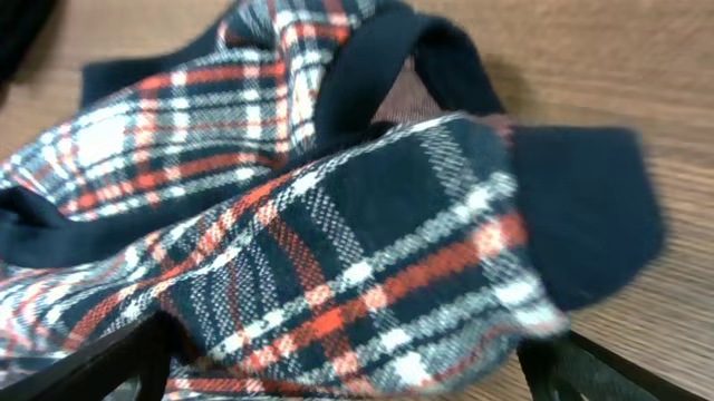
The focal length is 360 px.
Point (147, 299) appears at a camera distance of 9 cm.
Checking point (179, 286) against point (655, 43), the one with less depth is point (179, 286).
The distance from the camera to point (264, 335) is 8 cm.
